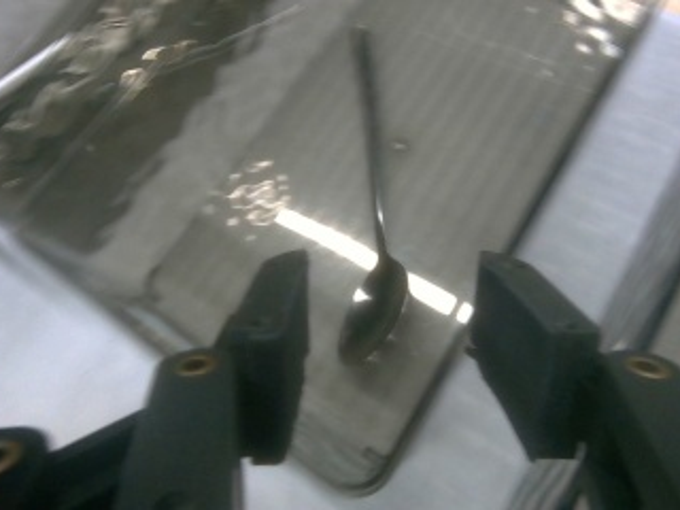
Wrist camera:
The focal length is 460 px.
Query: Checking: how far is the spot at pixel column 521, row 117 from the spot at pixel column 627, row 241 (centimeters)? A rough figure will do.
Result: roughly 8 cm
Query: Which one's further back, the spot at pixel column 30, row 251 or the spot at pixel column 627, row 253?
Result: the spot at pixel column 30, row 251
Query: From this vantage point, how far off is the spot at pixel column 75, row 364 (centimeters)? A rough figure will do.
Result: roughly 23 cm
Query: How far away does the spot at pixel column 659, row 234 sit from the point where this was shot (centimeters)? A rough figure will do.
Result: roughly 19 cm
